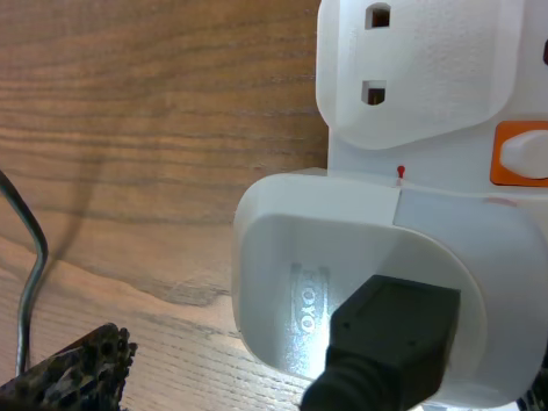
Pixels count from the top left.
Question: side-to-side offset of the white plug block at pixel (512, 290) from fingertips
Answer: 38 millimeters to the right

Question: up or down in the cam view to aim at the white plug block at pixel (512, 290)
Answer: Up

